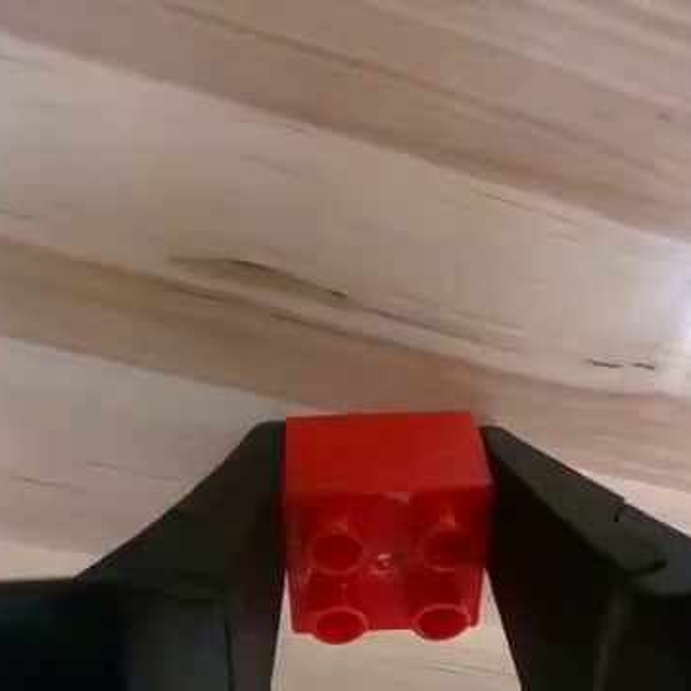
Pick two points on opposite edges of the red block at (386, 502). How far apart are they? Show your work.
True size ≈ 3.3 cm
Endpoints: (383, 413), (392, 630)
Size in pixels = sqrt((392 - 383)^2 + (630 - 413)^2) = 217 px
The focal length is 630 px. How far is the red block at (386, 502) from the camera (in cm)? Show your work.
Distance from the camera = focal length * true size / size in pixels = 630 * 3.3 / 217 = 9.6 cm
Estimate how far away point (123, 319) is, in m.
0.10
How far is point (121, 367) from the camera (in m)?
0.10
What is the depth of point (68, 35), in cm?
8.0
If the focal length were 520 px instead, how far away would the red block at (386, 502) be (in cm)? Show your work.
Distance from the camera = focal length * true size / size in pixels = 520 * 3.3 / 217 = 7.9 cm
